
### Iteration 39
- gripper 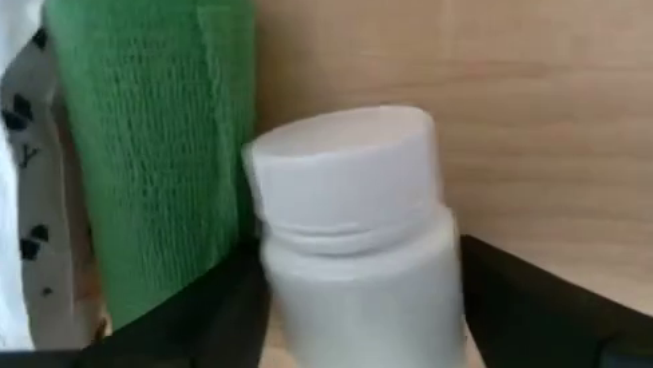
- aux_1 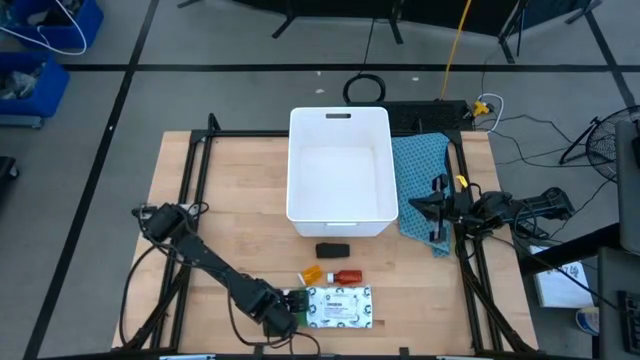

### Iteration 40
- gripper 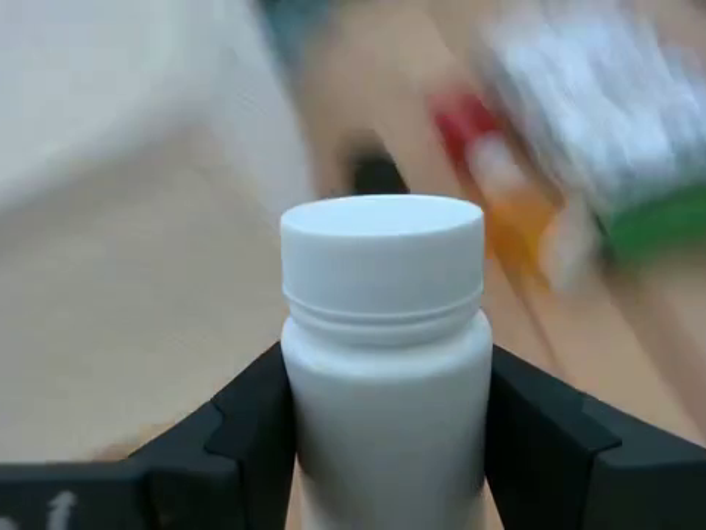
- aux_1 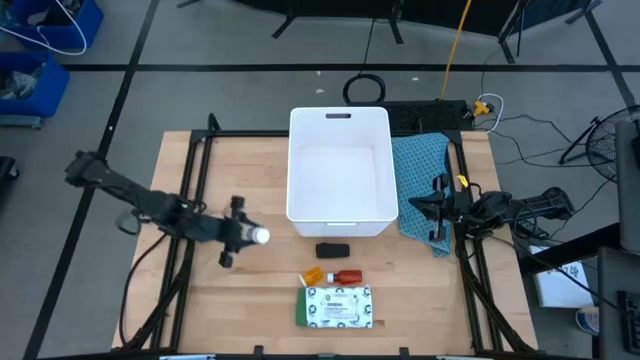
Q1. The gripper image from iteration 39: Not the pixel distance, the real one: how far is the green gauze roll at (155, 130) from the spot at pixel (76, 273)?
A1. Approx. 4.8 cm.


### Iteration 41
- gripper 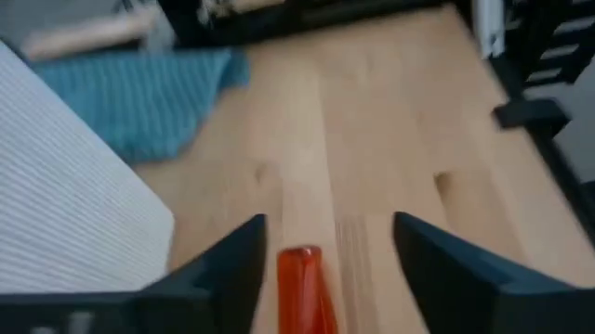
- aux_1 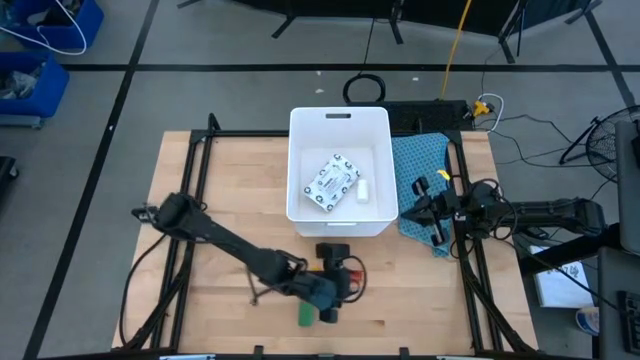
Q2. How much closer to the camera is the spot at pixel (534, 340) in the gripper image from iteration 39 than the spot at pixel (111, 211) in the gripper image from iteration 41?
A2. 14.0 cm.

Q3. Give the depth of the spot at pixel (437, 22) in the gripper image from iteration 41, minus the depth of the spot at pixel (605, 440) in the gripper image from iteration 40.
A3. 30.6 cm.

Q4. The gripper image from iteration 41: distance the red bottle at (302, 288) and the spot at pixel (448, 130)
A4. Approx. 20.0 cm.

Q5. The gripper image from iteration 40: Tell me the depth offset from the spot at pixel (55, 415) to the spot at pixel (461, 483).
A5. Approx. -15.0 cm.

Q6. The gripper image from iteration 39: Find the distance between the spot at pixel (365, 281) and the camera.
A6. Approx. 8.2 cm.

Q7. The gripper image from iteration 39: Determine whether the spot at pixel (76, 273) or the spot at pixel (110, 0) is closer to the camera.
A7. The spot at pixel (110, 0).

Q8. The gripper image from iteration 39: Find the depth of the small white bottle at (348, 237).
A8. Approx. 8.1 cm.

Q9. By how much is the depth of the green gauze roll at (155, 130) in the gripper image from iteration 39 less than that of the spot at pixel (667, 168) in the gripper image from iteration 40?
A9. 19.9 cm.

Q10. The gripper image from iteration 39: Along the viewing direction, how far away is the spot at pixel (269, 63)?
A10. Approx. 10.3 cm.

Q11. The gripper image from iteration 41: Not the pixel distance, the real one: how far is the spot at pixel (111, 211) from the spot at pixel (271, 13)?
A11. Approx. 33.3 cm.

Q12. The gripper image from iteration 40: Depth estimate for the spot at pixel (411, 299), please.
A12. Approx. 7.3 cm.

